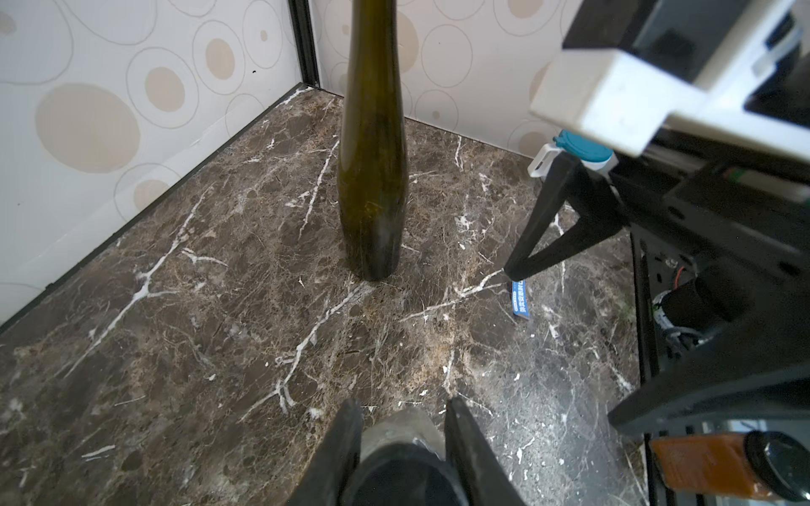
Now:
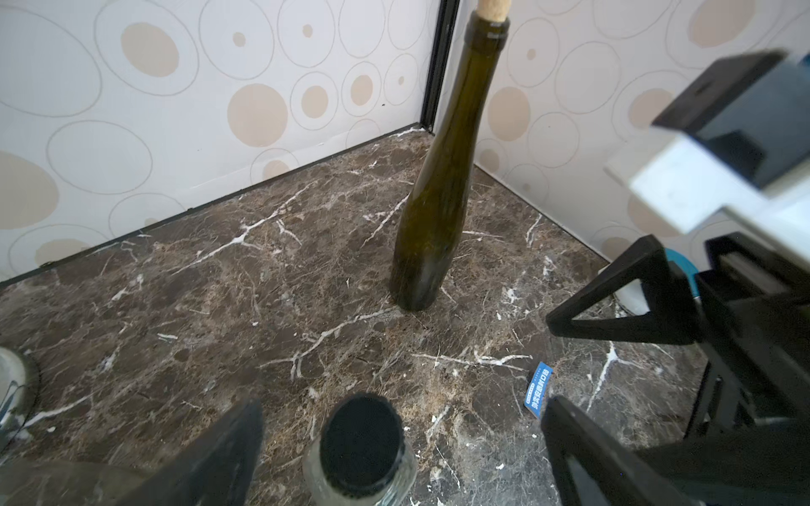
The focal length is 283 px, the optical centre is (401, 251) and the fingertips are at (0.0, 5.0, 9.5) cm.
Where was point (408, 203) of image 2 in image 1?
[338, 171]
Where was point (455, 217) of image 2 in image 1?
[399, 167]
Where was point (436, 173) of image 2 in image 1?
[363, 130]
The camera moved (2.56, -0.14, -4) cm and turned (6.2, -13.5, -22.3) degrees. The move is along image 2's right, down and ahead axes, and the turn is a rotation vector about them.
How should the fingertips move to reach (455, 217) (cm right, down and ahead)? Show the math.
In image 1: (399, 167)
Lens distortion: small
With the camera's turn undone = (399, 167) rotated by (-6.2, 13.5, 22.3) degrees = (491, 215)
Parallax in x = 491 − 455 = 36 px
Pixels from centre = 491 − 401 = 90 px
Depth = (focal length × move right − pixels from centre × move ahead) ÷ parallax = (283 × 2.56 − 90 × (-4)) ÷ 36 = (724.48 − (-360)) ÷ 36 = 1084.48 ÷ 36 = 30.1 cm
Right of the camera ≈ 5.7 cm
Down from the camera ≈ -3.4 cm
Offset = (right, down, depth) − fingertips = (5.7, -3.4, 30.1) − (0.0, 5.0, 9.5) = (5.7, -8.4, 20.6) cm
Would the fingertips close on that exact spot? no
